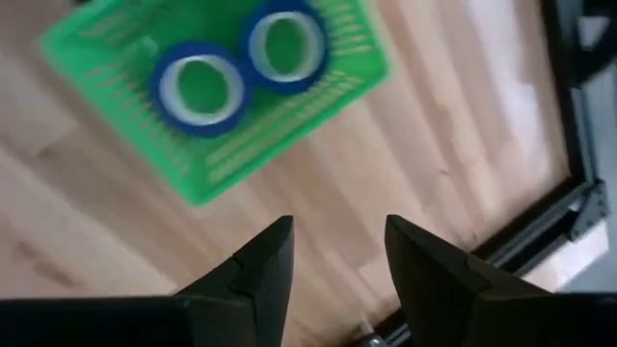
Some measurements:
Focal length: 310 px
<question>How far is the spot at [119, 291] from me, looking through this camera, in cm?</question>
<answer>25.9 cm</answer>
<question>Which sits in front relative to the camera, the spot at [131, 129] or the spot at [478, 109]?</question>
<answer>The spot at [131, 129]</answer>
<question>How far apart, point to point, are the spot at [131, 129] and the spot at [478, 109], in cm?</question>
<answer>29.7 cm</answer>
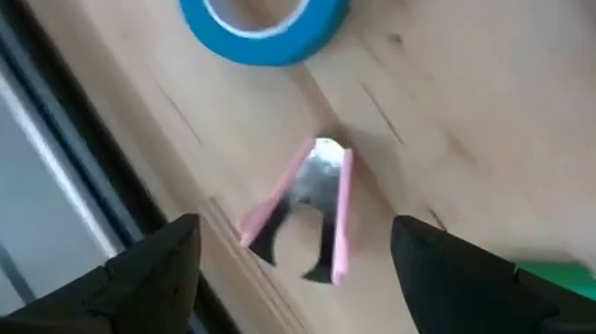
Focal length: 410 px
<question>How far is the spot at [234, 33] from me, looking through this camera, in cm?</question>
<answer>14.0 cm</answer>
<question>Which sits in front relative to the camera, the spot at [252, 97] or the spot at [455, 318]?</question>
<answer>The spot at [455, 318]</answer>
<question>How far apart, point to point, are the spot at [377, 86] and the spot at [455, 318], in cm?</question>
<answer>9.8 cm</answer>
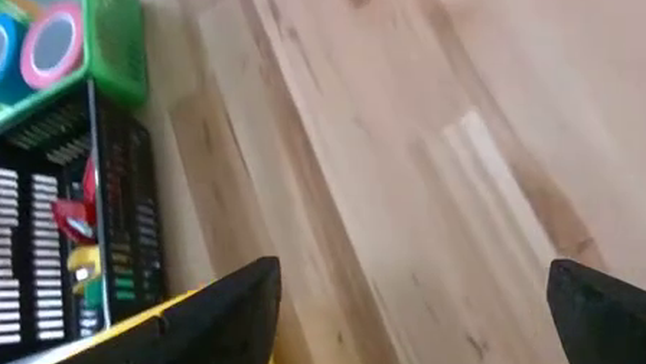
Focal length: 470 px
<question>How far is the spot at [258, 171] from me, looking through this camera, in cm?</question>
<answer>28.4 cm</answer>
<question>Which sits in front relative to the camera, the spot at [166, 269] or the spot at [426, 348]?</question>
<answer>The spot at [426, 348]</answer>
<question>How far apart, point to point, are the spot at [462, 16] and the spot at [633, 7], in cm?</question>
<answer>8.1 cm</answer>
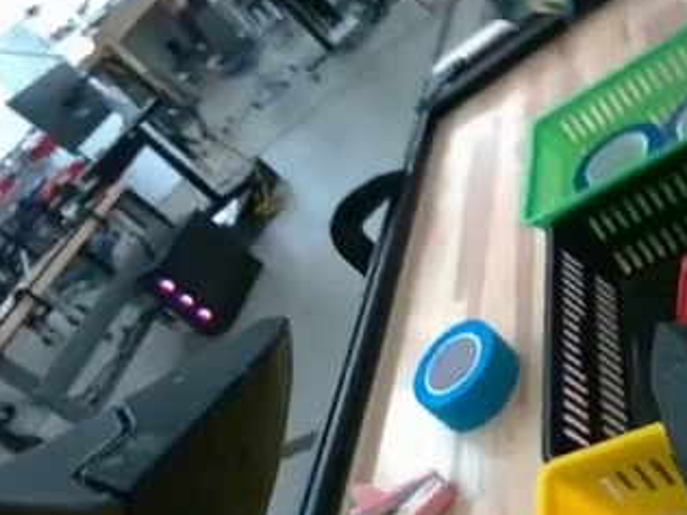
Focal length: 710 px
<question>How far is the spot at [368, 344] from me, looking through this camera, in cm?</question>
<answer>53.5 cm</answer>
<question>Which sits in front relative to the camera, the spot at [429, 209] or the spot at [566, 237]?</question>
<answer>The spot at [566, 237]</answer>
<question>How far apart, point to point, are the spot at [566, 237] and the spot at [618, 468], in cm?</question>
<answer>15.4 cm</answer>
